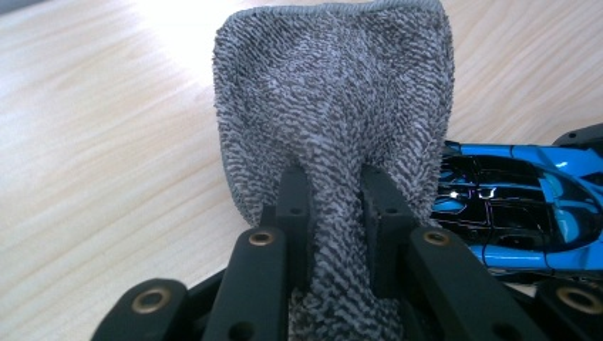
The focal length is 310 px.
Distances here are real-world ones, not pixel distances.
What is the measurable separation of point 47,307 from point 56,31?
21.2 cm

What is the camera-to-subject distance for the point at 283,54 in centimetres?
11.1

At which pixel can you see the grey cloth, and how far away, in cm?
(334, 100), 9.6 cm

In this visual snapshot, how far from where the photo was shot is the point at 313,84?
9.9 cm

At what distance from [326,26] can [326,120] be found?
0.04 metres

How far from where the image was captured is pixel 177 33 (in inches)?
9.34

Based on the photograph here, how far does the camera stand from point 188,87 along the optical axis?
0.21 metres

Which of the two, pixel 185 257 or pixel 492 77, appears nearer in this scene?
pixel 185 257

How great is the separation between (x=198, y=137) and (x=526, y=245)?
0.17m

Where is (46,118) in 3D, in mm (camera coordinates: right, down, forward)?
(-163, -33, 195)

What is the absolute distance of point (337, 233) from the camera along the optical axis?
0.08 m

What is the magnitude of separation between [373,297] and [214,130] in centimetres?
14.4

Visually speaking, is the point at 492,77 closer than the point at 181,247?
No

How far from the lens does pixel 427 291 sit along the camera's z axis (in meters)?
0.06

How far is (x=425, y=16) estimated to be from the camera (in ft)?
0.34

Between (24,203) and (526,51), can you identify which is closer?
(24,203)

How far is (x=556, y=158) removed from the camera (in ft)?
0.48

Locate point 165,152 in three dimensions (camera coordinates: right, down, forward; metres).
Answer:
(-0.080, -0.011, 0.181)
